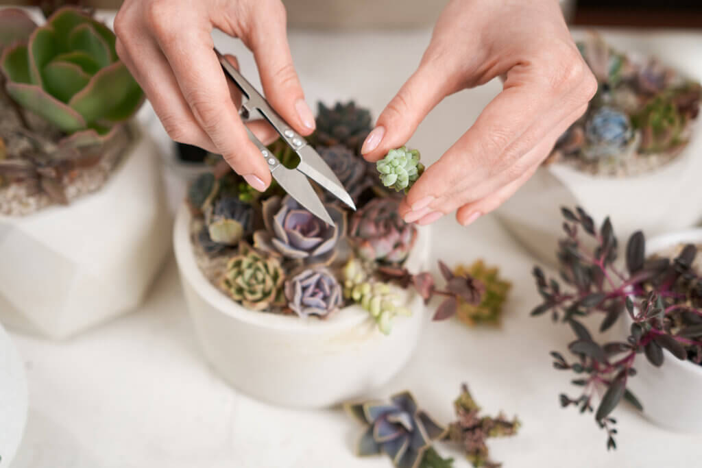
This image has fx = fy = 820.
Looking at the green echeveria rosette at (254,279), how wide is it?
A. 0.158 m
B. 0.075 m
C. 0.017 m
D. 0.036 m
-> D. 0.036 m
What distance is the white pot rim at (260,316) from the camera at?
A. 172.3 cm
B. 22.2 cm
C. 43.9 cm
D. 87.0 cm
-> C. 43.9 cm
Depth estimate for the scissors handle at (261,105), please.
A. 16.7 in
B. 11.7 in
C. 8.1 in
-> A. 16.7 in
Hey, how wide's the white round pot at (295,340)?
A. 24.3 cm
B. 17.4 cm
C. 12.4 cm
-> C. 12.4 cm
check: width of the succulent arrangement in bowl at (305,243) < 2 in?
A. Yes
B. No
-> B. No
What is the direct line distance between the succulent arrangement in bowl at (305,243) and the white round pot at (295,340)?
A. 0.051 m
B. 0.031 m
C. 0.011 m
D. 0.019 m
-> A. 0.051 m
